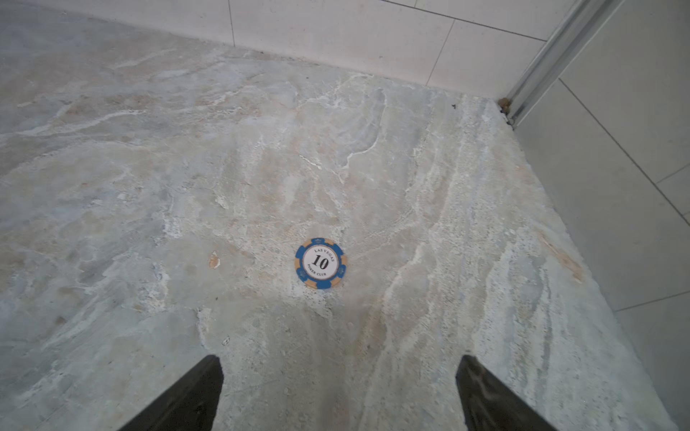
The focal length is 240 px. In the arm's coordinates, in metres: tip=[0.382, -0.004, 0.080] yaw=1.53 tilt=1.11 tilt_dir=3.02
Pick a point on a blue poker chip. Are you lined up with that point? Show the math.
Blue poker chip: pixel (320, 256)
Spot straight below the gripper: (312, 390)
Gap right in the image: about 0.002 m
Gap up in the image: about 0.084 m
Image right, in the arm's axes = (cos(yaw), sin(yaw)) = (cos(1.53), sin(1.53)) = (0.041, 0.999)
Image up, in the arm's axes = (-sin(yaw), cos(yaw)) = (-0.999, 0.041)
Move = gap right * image right + gap up * image up = 0.002 * (0.041, 0.999) + 0.084 * (-0.999, 0.041) = (-0.084, 0.005) m
Target = tip + move = (0.382, -0.004) + (-0.084, 0.005) = (0.298, 0.001) m
Distance to move = sqrt((-0.084)^2 + 0.005^2) = 0.084 m
Lined up (within 0.02 m)? 0.084 >= 0.02, so no
